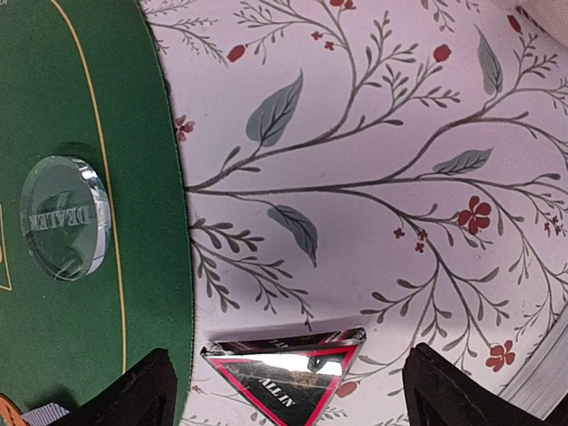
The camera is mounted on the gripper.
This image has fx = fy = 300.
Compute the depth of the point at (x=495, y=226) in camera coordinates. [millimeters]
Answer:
~106 mm
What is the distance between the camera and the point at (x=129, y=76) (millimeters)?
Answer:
~113 mm
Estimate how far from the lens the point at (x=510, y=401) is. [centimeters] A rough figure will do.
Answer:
~10 cm
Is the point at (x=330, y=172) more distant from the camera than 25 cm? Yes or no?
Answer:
No
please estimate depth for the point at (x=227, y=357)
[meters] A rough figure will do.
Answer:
~0.11 m
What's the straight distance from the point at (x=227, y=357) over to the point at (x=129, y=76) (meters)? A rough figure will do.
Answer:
~0.13 m
